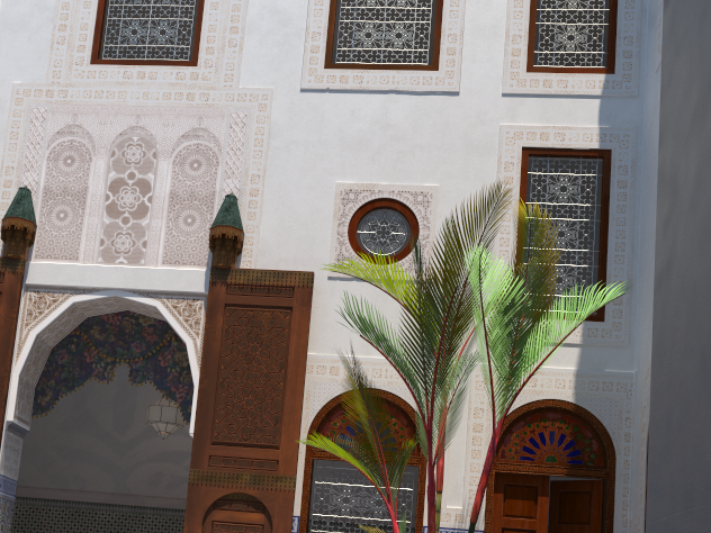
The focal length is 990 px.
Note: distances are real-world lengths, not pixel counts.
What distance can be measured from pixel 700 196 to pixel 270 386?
15.8 feet

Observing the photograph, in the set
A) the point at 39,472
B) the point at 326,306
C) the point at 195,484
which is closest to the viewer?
the point at 195,484

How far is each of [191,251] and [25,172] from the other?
1126 mm

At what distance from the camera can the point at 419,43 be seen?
333 inches

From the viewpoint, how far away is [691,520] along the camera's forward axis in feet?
1.52

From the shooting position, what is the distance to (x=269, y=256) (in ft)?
18.3

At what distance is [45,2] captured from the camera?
621 centimetres

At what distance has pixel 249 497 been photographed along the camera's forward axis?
506cm

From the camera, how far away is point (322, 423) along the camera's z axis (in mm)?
5260

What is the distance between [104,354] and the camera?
5698mm

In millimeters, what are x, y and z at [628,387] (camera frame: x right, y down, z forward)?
(1419, 634, 5252)

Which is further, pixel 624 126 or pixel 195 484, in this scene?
pixel 624 126

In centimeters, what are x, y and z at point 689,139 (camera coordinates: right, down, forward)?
(17, -6, 55)

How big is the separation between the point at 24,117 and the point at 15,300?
115cm

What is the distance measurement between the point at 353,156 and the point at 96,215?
1501 mm

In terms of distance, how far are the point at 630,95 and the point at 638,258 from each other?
3.06 feet

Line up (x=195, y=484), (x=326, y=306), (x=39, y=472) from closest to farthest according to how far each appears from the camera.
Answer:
(x=195, y=484), (x=326, y=306), (x=39, y=472)

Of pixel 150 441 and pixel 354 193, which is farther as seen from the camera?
pixel 150 441

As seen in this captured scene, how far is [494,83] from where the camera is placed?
590cm

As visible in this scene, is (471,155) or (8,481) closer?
(8,481)

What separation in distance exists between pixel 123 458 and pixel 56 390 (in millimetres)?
2037

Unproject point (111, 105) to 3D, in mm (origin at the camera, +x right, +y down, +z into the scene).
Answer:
(-1427, -931, 5952)

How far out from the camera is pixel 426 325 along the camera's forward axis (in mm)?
4341
